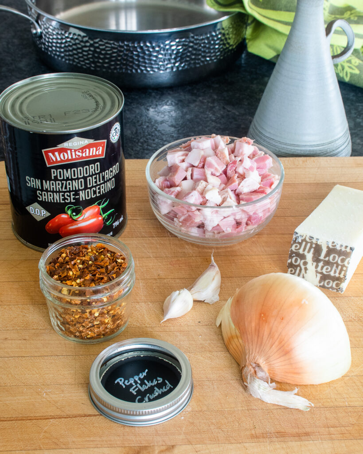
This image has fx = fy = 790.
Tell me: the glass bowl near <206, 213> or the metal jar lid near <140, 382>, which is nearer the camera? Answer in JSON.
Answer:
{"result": "metal jar lid"}
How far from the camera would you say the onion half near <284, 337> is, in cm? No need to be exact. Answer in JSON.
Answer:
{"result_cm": 56}
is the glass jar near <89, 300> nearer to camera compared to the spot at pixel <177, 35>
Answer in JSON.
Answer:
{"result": true}
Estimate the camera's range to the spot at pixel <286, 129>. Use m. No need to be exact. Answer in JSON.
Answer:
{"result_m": 0.80}
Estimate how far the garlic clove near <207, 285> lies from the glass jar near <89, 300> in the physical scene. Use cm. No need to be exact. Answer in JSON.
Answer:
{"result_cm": 11}
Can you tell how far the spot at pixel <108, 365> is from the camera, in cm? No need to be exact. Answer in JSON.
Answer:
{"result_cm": 57}
